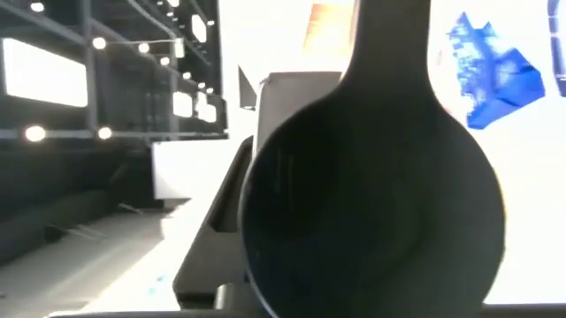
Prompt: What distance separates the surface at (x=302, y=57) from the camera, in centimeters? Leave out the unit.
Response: 82

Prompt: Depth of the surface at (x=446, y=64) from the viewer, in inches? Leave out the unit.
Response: 19

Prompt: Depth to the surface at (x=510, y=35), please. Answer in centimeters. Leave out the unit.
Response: 30

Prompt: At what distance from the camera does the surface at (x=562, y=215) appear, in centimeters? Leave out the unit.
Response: 30

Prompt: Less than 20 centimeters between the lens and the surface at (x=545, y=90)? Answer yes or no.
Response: No.

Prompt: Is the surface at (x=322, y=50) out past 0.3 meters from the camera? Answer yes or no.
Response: Yes.

